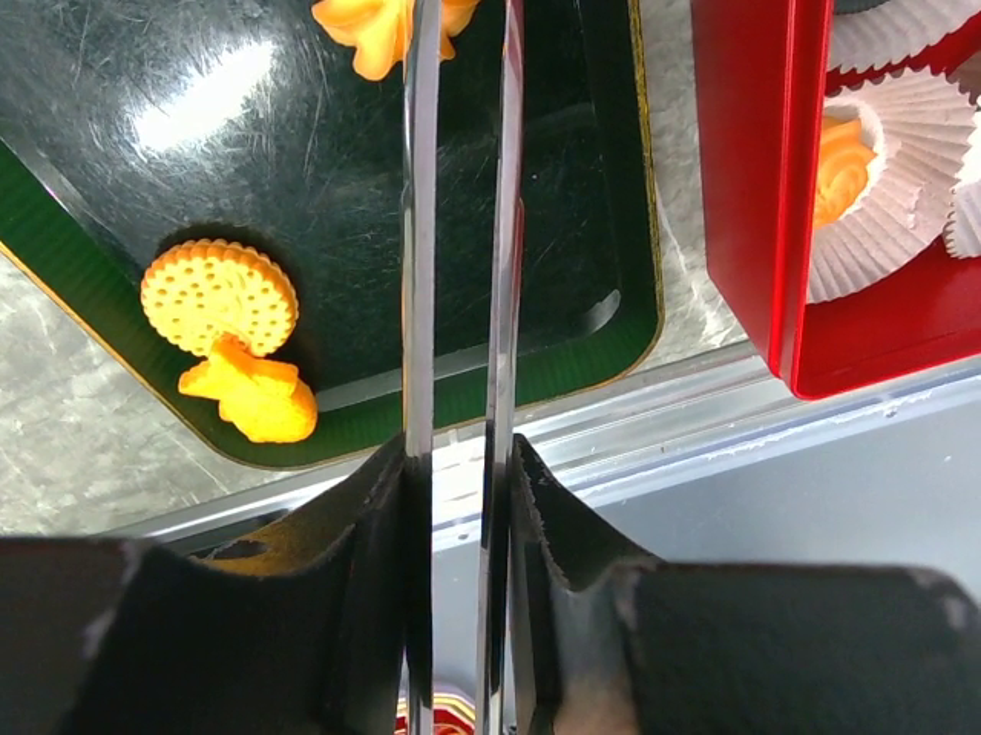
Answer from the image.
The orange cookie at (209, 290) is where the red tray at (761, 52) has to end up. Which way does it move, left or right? Left
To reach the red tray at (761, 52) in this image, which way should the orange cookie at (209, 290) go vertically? Up
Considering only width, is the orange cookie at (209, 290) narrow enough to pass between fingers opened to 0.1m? Yes
